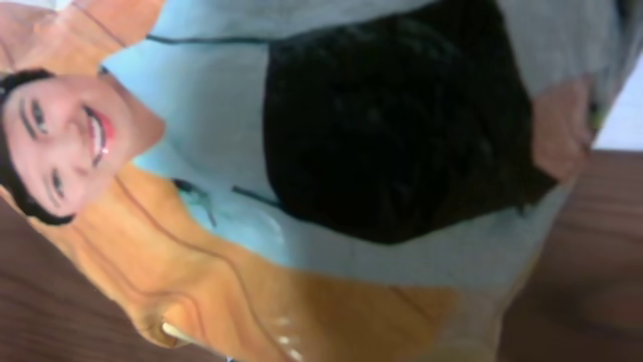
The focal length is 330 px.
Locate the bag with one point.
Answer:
[300,201]

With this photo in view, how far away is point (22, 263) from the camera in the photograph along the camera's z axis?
0.866 ft

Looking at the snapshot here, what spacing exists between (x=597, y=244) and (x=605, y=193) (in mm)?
38

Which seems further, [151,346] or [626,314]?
[151,346]

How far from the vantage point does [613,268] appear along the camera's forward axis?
200mm

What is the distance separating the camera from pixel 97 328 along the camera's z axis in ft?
0.764

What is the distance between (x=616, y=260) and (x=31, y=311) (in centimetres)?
41.0

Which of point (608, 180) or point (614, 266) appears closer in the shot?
point (614, 266)

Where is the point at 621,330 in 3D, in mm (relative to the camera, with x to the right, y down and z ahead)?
(175, 87, 187)

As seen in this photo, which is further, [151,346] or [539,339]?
[151,346]

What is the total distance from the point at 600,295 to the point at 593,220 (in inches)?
1.86

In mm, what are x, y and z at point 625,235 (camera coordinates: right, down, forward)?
(196, 36, 206)

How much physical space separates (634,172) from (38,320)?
0.441 meters

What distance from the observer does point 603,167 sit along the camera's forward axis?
22.5cm

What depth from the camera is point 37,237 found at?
272 millimetres

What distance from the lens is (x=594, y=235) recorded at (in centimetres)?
20.9

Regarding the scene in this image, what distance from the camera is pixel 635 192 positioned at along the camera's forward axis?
0.215 meters

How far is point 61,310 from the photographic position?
242 millimetres
